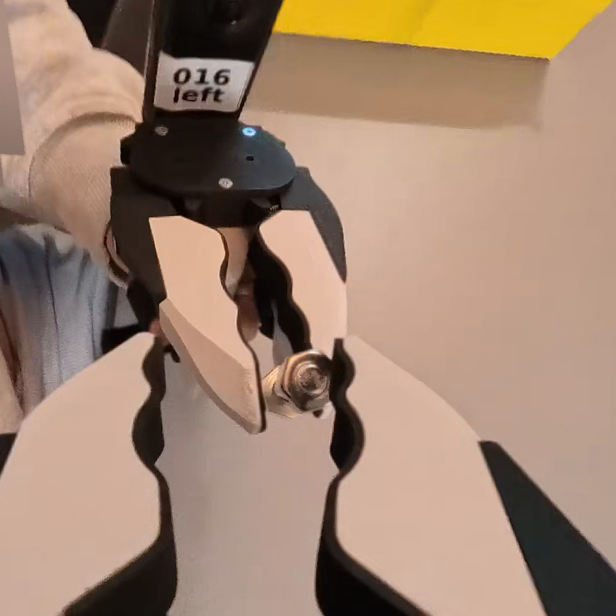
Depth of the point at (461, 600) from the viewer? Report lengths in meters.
0.065 m

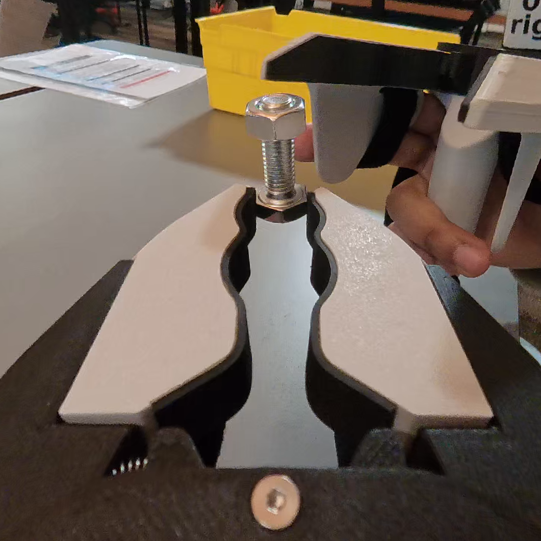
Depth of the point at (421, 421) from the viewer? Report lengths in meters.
0.066 m

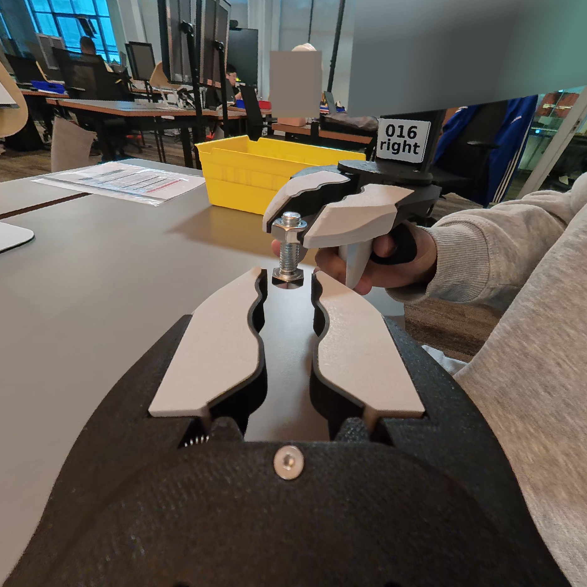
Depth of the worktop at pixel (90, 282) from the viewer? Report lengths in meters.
0.279 m

